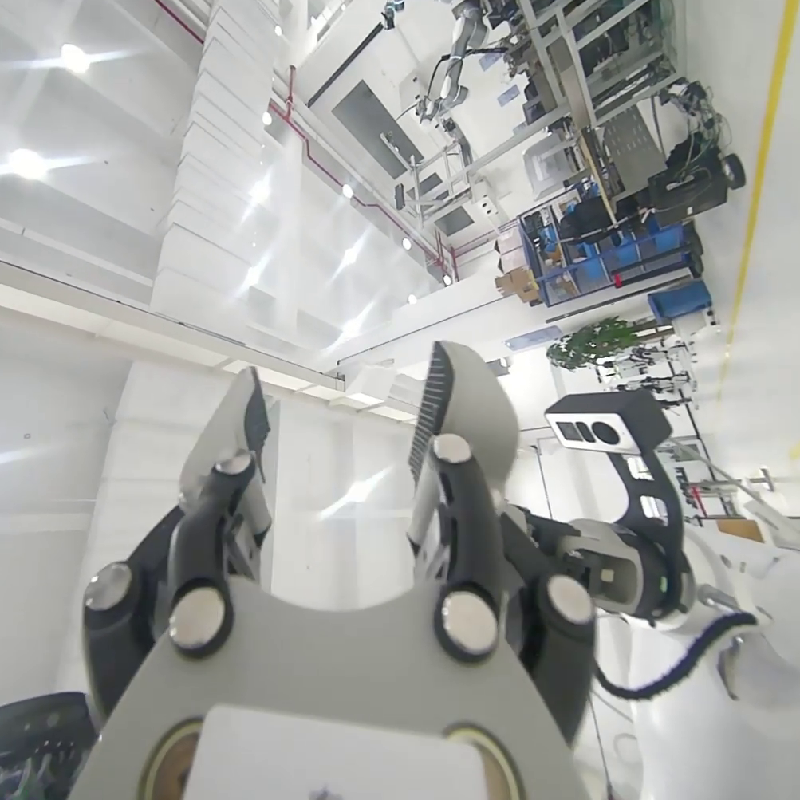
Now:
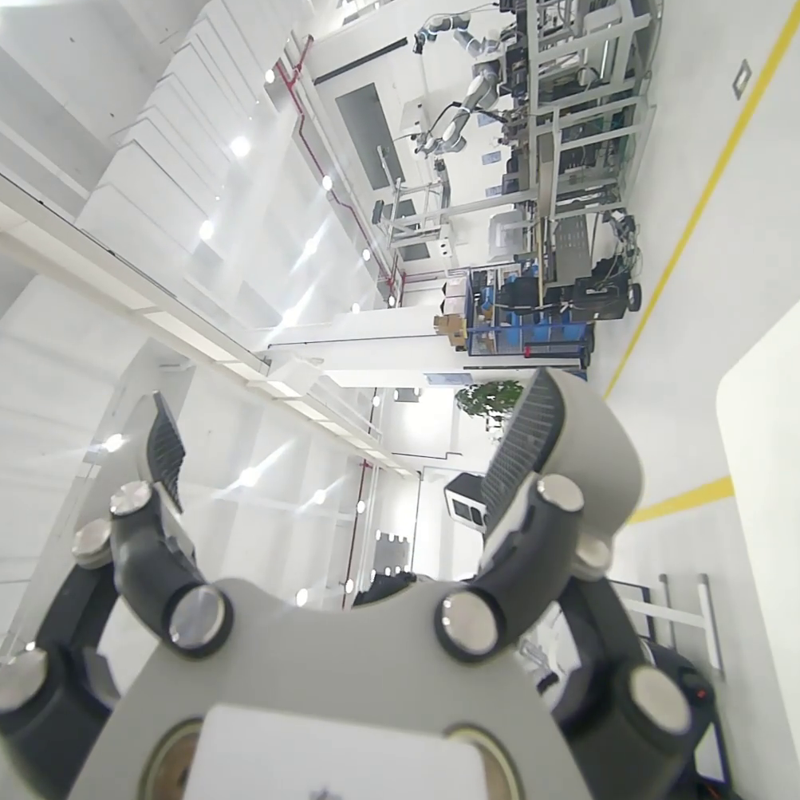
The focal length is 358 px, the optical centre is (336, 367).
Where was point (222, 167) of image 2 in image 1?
[249, 215]
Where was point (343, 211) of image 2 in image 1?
[371, 211]
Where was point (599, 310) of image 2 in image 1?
[691, 203]
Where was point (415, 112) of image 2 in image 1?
[412, 88]
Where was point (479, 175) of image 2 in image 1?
[501, 118]
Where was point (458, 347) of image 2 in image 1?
[532, 302]
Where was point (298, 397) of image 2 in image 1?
[381, 403]
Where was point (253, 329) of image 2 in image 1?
[319, 350]
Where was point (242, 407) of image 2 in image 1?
[331, 427]
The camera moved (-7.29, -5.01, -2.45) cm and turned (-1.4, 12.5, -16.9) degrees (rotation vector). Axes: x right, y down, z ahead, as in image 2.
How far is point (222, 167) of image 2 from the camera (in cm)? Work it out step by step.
In image 1: (249, 215)
Lens distortion: small
Without the rotation = (249, 215) rotated by (1.4, -12.5, 16.9) degrees = (215, 162)
Disparity in x = 215 − 222 = -7 px, too small to triangulate
Estimated depth ≈ 452.7 cm
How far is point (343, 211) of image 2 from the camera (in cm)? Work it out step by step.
In image 1: (371, 211)
Lens distortion: small
Without the rotation = (371, 211) rotated by (1.4, -12.5, 16.9) degrees = (339, 208)
Disparity in x = 339 − 343 = -4 px, too small to triangulate
Estimated depth ≈ 698.3 cm
